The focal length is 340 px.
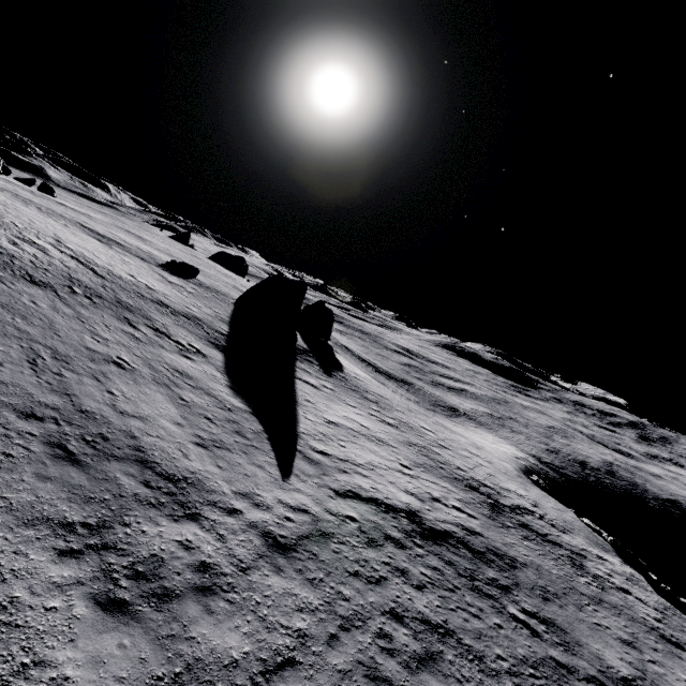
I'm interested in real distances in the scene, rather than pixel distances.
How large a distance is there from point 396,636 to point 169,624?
549 cm

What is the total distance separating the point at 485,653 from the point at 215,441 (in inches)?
413

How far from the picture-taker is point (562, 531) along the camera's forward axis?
858 inches

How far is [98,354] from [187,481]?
22.8 feet

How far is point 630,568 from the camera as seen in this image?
2214cm

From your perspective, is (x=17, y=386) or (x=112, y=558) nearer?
(x=112, y=558)

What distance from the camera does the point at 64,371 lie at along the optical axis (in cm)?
1130

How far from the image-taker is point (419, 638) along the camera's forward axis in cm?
895

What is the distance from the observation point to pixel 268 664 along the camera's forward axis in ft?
22.1

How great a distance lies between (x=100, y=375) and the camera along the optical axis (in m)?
12.3

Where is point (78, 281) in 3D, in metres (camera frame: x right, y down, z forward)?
(-14.21, -3.32, 18.45)

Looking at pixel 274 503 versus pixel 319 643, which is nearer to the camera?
pixel 319 643

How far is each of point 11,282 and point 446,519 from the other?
70.1 feet

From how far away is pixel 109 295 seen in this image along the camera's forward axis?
63.4ft

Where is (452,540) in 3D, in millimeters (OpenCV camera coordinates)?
(4572, 8230, 14273)

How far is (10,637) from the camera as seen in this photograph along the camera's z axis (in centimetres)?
521

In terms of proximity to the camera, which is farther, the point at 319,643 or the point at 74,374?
the point at 74,374

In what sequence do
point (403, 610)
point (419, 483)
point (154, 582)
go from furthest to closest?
point (419, 483), point (403, 610), point (154, 582)

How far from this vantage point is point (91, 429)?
32.2 ft

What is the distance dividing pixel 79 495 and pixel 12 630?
2949mm

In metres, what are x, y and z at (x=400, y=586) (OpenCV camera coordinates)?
(1.73, 7.35, 10.34)

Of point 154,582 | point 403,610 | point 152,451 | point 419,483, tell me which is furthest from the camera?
point 419,483

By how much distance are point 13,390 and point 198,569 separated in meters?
7.06
